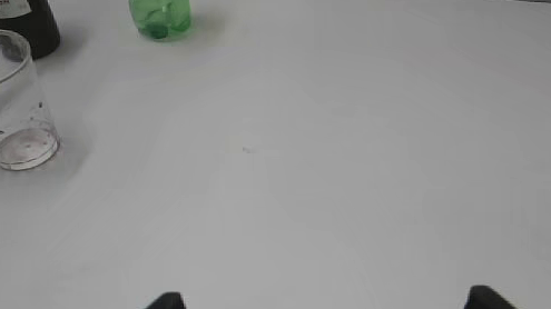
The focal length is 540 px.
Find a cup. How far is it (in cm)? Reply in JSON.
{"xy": [15, 103], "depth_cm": 39.6}
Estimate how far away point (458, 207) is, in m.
0.43
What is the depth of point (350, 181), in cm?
44.4
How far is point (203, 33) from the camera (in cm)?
57.4
